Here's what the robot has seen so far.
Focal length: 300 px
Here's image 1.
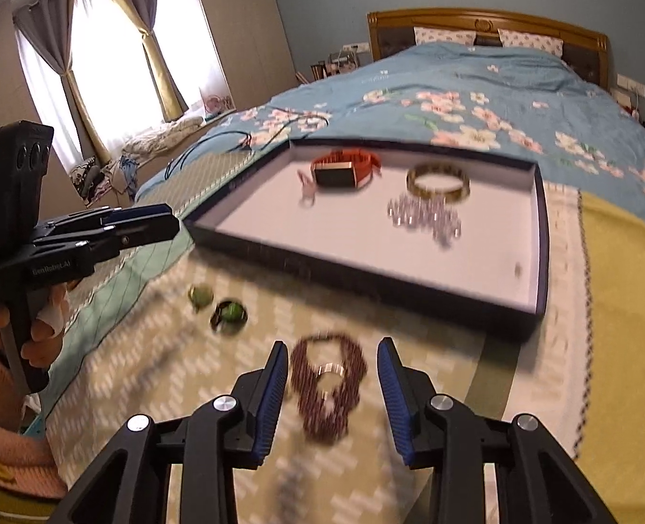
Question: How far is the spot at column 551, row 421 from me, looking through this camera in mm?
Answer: The depth is 100 mm.

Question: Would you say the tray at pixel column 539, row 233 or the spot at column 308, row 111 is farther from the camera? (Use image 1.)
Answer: That would be the spot at column 308, row 111.

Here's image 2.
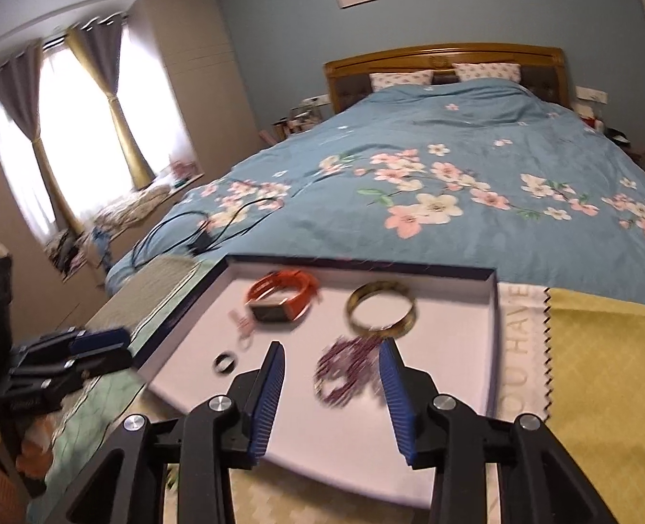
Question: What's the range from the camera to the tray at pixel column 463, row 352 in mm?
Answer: Roughly 199 mm from the viewpoint.

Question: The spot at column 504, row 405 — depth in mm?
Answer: It's roughly 154 mm from the lens.

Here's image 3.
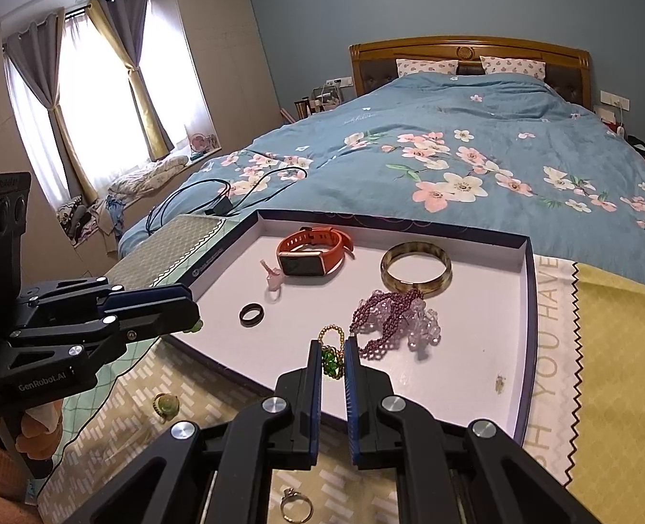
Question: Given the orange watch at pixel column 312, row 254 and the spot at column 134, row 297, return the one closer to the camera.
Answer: Looks like the spot at column 134, row 297.

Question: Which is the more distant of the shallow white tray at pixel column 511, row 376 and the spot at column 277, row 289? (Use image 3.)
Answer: That would be the spot at column 277, row 289.

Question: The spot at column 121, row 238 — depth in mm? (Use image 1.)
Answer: Approximately 156 mm.

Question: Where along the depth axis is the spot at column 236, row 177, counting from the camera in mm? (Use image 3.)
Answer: 936 mm, roughly.

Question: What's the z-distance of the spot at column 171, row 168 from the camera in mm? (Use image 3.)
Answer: Estimated at 2030 mm.

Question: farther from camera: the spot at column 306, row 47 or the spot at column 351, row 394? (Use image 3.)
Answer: The spot at column 306, row 47 is farther.

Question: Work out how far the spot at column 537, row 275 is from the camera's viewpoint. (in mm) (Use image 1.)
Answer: 158 mm, roughly.

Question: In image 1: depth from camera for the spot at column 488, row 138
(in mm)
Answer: Close to 477 mm.

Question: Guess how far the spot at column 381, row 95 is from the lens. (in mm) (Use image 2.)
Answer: 1682 mm from the camera.

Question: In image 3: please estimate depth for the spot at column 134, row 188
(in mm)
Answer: About 1810 mm.

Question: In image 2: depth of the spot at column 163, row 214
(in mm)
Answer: Roughly 2077 mm from the viewpoint.

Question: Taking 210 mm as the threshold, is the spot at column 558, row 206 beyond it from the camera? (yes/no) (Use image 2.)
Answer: Yes

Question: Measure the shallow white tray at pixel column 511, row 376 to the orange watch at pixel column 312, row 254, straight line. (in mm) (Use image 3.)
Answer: I'd say 189 mm.

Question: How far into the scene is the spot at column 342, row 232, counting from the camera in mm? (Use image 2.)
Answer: It's 510 mm away.

